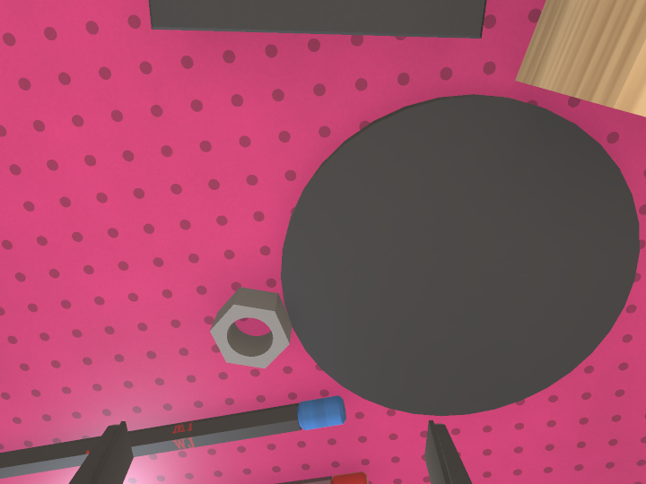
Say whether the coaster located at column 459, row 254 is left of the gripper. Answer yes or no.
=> no
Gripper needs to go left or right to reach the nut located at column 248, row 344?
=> Hmm, left.
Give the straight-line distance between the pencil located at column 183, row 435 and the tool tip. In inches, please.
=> The pencil located at column 183, row 435 is 2.0 in away.
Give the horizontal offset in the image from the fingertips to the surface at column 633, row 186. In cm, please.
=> About 9.2 cm to the right.
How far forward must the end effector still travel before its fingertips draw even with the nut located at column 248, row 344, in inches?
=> Roughly 1.2 in.
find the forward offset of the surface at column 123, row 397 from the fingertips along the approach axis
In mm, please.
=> I'd say 35 mm.
